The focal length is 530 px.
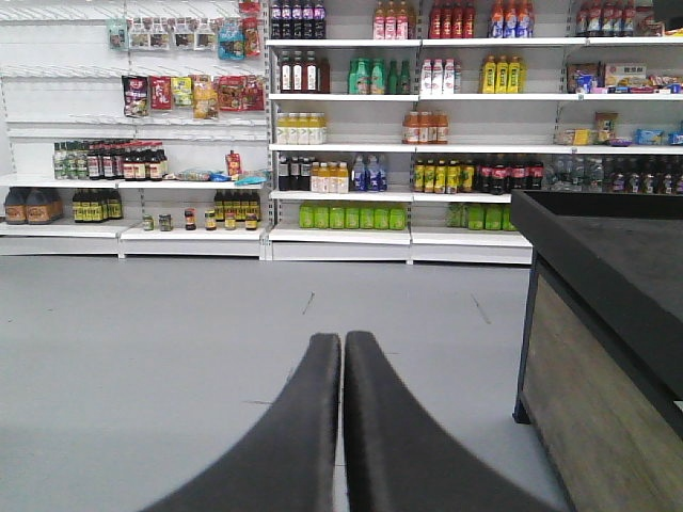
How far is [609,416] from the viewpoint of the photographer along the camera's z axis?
103.8 cm

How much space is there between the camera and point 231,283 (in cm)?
286.6

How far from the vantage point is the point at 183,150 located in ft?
11.453

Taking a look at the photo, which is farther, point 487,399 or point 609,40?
point 609,40

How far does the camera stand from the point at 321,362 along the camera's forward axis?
0.330 feet

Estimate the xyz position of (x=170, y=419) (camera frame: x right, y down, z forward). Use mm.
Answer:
(-532, 569, 1683)

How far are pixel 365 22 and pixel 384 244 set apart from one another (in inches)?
52.60

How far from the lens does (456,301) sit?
264.7 cm

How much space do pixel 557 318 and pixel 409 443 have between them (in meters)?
1.402

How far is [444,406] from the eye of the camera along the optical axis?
5.788 feet

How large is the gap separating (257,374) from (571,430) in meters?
1.101

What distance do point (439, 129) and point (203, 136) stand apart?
1506 mm

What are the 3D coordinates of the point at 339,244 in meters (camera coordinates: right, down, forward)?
(0.005, 0.031, 3.196)

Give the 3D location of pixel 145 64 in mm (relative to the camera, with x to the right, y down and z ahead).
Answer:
(-1221, -1111, 3371)

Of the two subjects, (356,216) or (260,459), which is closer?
(260,459)

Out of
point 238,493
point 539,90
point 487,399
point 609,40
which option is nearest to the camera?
point 238,493

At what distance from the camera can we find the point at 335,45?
3023mm

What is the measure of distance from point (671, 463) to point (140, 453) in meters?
1.316

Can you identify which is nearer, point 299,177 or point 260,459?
point 260,459

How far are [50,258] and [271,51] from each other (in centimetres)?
184.9

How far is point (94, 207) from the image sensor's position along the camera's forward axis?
11.314 ft

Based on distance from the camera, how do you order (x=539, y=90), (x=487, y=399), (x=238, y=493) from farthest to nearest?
(x=539, y=90) → (x=487, y=399) → (x=238, y=493)

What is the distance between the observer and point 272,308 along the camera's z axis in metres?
2.526
